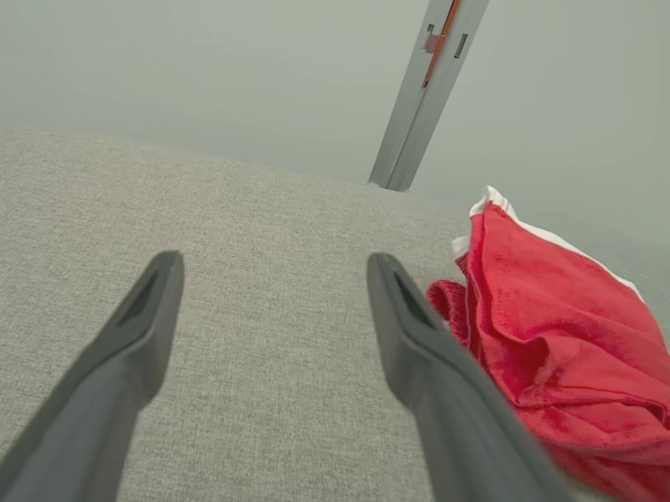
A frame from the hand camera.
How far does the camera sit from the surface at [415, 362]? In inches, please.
3.2 in
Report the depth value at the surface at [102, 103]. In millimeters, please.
705 mm
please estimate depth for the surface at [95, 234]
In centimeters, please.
29.4 cm
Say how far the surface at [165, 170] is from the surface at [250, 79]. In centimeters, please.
36.7 cm
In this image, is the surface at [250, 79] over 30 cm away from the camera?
yes
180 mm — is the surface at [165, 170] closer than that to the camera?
no
